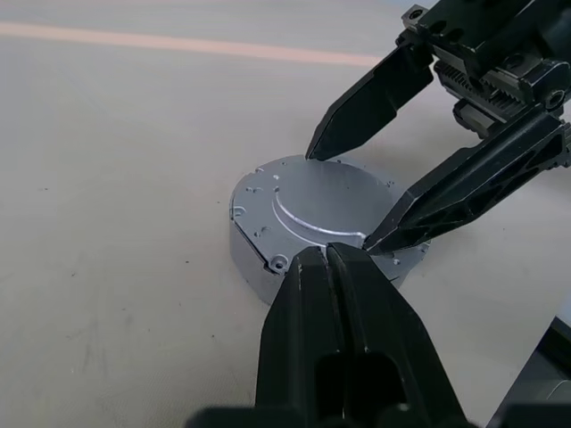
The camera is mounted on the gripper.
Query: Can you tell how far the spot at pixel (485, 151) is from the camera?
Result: Somewhere near 4.6 inches.
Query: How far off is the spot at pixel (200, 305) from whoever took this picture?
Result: Maybe 5.9 inches.
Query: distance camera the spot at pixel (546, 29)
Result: About 4.6 inches.
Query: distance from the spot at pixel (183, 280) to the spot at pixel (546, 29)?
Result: Straight line: 6.5 inches.
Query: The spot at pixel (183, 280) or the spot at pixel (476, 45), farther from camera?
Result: The spot at pixel (183, 280), it's more distant.
